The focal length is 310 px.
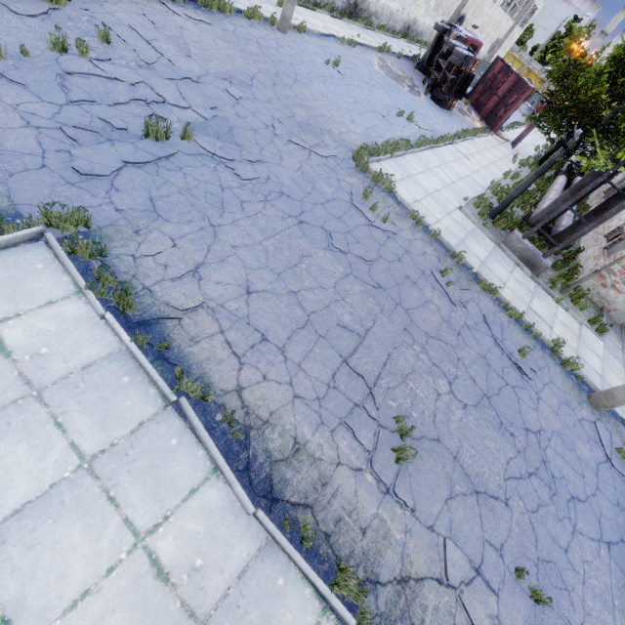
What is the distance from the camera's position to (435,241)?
9.66 metres

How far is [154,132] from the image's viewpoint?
6402 millimetres

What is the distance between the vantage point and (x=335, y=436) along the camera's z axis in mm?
4777

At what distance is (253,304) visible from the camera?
542 cm

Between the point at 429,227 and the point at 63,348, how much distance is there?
383 inches

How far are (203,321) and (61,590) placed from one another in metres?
3.16

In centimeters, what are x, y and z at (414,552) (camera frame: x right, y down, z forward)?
(143, 335, 437)

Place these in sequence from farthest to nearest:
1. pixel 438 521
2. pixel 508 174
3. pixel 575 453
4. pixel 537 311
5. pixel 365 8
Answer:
pixel 365 8, pixel 508 174, pixel 537 311, pixel 575 453, pixel 438 521

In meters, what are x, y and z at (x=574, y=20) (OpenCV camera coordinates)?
(49.09, -54.57, 58.50)

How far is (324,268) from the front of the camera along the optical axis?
675 cm

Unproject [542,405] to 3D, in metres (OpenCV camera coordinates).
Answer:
(5.55, 2.25, 7.54)

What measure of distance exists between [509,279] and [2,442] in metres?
12.5

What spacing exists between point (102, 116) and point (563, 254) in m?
17.8

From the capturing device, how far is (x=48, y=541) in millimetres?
2943

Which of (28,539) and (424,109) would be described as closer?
(28,539)

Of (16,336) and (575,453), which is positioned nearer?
(16,336)

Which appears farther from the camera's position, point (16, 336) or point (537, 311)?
point (537, 311)

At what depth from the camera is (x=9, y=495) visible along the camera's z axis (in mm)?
2990

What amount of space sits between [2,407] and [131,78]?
24.9ft

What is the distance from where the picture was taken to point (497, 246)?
1167cm

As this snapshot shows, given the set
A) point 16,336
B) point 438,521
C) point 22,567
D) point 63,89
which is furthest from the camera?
point 63,89

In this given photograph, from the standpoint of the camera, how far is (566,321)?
10.8m

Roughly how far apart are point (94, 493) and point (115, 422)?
73 cm
